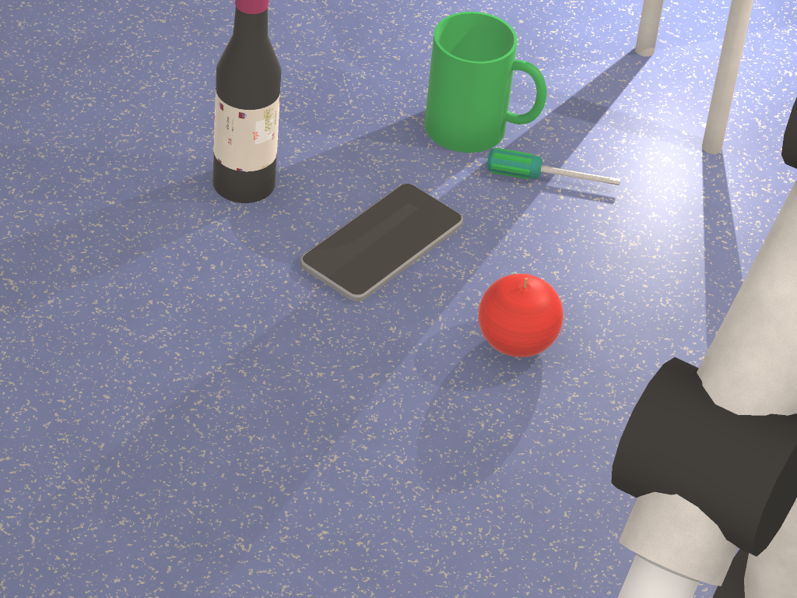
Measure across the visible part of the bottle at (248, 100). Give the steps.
Real size ≈ 5.8 cm
Edges: (215, 99), (278, 102)
Size in pixels = √((278 − 215)² + (102 − 99)²) = 63 px
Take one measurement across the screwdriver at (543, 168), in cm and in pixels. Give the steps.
Real size ≈ 12.8 cm
Edges: (488, 159), (618, 182)
Size in pixels = √((618 − 488)² + (182 − 159)²) = 132 px
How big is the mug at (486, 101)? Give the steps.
Real size ≈ 13.2 cm
Edges: (481, 151), (495, 16)
Size in pixels = √((495 − 481)² + (151 − 16)²) = 136 px
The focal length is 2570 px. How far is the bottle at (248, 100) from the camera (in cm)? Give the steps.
Depth = focal length × real size ÷ size in pixels = 2570 × 5.8 ÷ 63 = 236.6 cm
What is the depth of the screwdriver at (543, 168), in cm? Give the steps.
Depth = focal length × real size ÷ size in pixels = 2570 × 12.8 ÷ 132 = 249.2 cm
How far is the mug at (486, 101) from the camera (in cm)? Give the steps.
Depth = focal length × real size ÷ size in pixels = 2570 × 13.2 ÷ 136 = 249.4 cm
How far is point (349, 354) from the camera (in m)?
2.306
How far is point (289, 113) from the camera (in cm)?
254.4
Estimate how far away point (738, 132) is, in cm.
257.4
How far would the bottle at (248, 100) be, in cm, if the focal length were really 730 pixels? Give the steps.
Depth = focal length × real size ÷ size in pixels = 730 × 5.8 ÷ 63 = 67.2 cm
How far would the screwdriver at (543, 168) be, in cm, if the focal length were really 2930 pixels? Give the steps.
Depth = focal length × real size ÷ size in pixels = 2930 × 12.8 ÷ 132 = 284.1 cm
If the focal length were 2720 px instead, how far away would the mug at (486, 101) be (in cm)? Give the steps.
Depth = focal length × real size ÷ size in pixels = 2720 × 13.2 ÷ 136 = 264.0 cm
